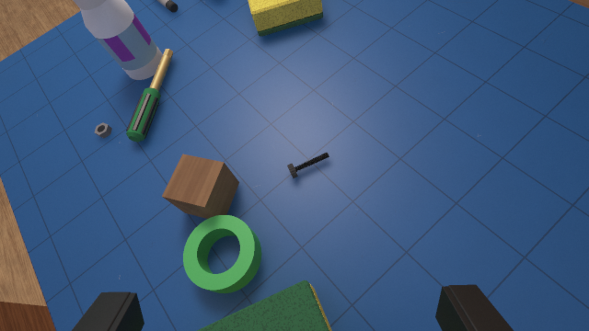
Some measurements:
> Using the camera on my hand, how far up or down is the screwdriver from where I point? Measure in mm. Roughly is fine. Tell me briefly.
14 millimetres up in the wrist view.
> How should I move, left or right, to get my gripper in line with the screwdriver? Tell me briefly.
left
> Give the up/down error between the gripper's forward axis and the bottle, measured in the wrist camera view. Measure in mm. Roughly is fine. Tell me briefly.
72 millimetres up relative to the gripper axis.
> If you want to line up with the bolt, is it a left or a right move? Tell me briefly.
Right, I think.
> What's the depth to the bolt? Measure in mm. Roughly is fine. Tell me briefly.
267 millimetres from the camera.
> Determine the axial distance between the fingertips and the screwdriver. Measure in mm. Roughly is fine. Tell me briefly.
About 238 millimetres along the axis.
